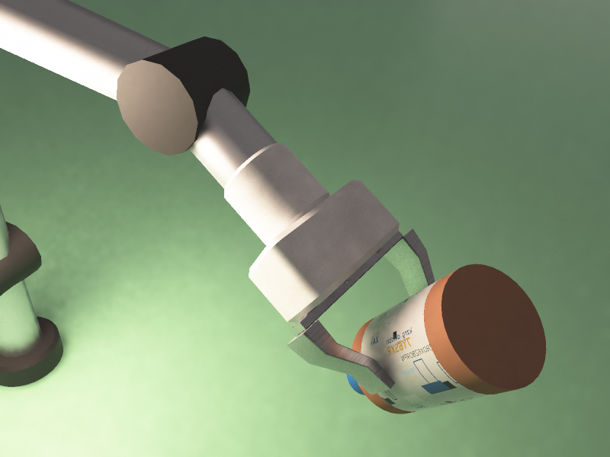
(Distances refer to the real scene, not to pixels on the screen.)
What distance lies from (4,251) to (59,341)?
15.5 cm

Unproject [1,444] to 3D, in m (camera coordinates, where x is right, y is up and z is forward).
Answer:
(-0.312, -0.222, 0.485)

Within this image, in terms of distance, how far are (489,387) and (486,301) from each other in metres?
0.044

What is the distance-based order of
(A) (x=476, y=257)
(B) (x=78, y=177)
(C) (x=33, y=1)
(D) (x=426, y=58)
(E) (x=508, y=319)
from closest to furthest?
1. (E) (x=508, y=319)
2. (C) (x=33, y=1)
3. (A) (x=476, y=257)
4. (B) (x=78, y=177)
5. (D) (x=426, y=58)

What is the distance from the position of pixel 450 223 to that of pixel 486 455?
458 millimetres

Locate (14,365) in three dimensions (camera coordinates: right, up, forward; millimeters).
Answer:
(-320, -150, 519)

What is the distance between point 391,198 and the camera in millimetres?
949

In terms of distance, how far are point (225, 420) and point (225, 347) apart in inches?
3.99

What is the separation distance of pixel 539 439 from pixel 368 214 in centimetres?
43.4

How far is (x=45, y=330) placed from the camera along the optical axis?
0.561m

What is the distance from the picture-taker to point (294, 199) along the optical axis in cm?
28.8

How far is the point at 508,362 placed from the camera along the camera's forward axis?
0.235 m

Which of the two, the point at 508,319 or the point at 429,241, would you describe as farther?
the point at 429,241

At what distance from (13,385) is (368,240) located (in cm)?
46.8

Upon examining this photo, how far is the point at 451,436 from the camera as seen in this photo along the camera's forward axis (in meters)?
0.549

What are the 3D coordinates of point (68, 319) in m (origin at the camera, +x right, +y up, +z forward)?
(-0.311, -0.120, 0.620)

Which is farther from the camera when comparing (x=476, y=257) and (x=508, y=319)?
(x=476, y=257)

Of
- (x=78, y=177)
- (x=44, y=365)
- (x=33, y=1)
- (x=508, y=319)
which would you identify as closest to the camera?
(x=508, y=319)

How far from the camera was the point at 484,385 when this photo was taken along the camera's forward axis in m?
0.229

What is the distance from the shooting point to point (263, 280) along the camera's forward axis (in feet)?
0.965

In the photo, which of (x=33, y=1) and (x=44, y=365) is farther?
(x=44, y=365)

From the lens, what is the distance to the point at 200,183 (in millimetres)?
915

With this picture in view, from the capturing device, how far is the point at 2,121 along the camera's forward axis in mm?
1020
